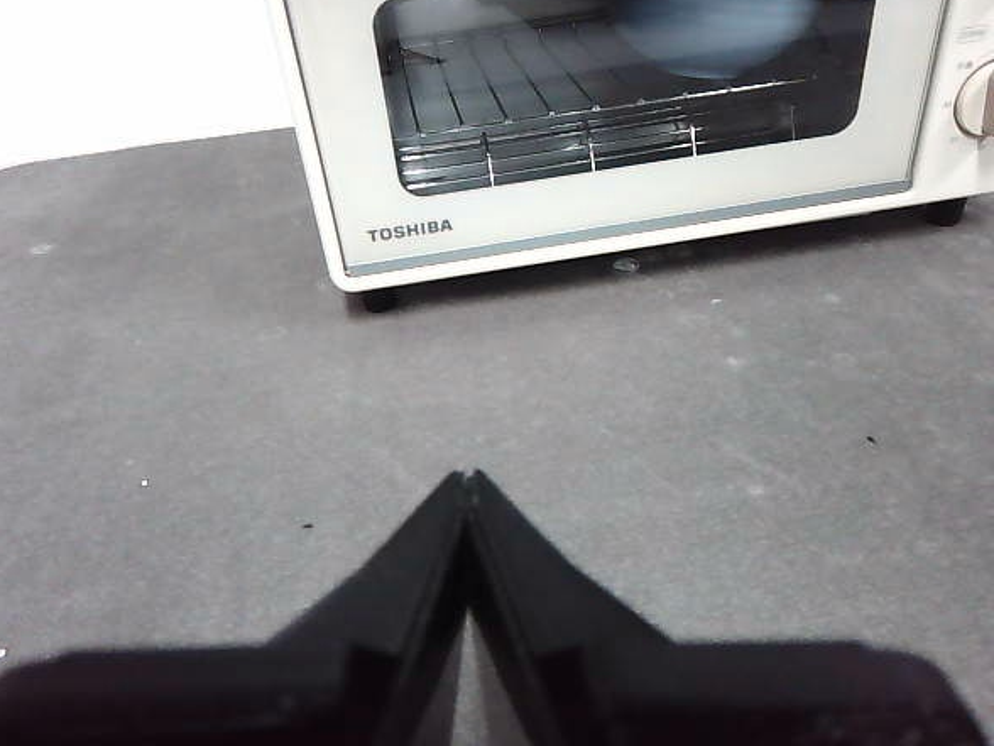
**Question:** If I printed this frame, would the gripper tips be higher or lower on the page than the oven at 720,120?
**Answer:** lower

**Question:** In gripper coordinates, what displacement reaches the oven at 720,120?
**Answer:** 120 millimeters to the right; 41 millimeters up; 273 millimeters forward

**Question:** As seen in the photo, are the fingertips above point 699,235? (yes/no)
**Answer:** no

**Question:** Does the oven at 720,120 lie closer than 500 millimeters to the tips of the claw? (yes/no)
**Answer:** yes

